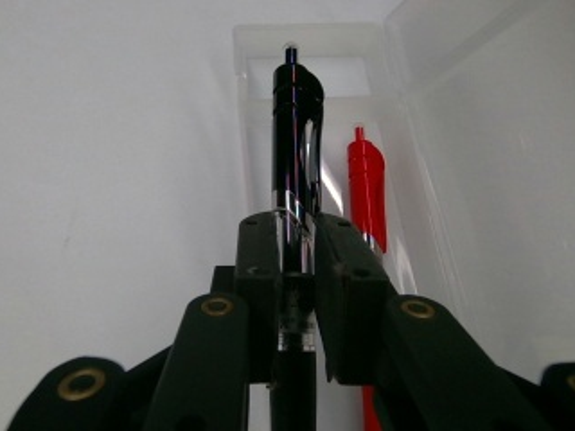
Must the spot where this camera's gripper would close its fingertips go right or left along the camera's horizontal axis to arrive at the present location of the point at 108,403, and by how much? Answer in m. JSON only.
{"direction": "left", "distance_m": 0.023}

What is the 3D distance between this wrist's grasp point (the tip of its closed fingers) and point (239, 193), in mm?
66

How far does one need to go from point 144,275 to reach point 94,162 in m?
0.057

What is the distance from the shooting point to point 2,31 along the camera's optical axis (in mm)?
184

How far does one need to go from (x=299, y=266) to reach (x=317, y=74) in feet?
0.450

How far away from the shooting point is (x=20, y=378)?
0.135 meters

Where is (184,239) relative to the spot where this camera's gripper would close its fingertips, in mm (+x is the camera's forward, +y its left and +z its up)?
(49, 43, -4)

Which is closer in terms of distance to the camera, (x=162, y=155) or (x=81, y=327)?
(x=81, y=327)

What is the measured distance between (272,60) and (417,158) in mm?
88

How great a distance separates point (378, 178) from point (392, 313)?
114 millimetres

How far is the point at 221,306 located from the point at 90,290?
0.348 ft

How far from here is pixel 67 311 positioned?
145mm

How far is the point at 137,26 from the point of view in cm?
19.6

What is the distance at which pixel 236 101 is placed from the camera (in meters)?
0.189

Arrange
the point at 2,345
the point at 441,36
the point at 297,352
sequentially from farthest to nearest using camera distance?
the point at 441,36 → the point at 2,345 → the point at 297,352

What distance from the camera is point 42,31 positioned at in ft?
0.614

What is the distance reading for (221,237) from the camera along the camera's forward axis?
16.5cm

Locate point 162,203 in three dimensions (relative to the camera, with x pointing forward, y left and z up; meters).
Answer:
(0.166, 0.054, 0.005)

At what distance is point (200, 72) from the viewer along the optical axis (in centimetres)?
19.2

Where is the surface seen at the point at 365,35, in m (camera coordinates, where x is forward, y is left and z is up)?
(0.197, -0.038, 0.089)

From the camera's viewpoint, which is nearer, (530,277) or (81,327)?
(81,327)

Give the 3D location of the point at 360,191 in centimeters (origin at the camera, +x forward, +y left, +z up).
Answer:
(17.2, -3.1, 1.0)

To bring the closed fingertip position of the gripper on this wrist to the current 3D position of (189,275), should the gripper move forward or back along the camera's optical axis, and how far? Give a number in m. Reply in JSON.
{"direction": "forward", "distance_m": 0.045}

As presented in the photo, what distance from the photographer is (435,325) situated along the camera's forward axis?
0.066 meters

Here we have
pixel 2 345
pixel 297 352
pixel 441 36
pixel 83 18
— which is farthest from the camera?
pixel 83 18

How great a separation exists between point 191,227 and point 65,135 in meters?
0.073
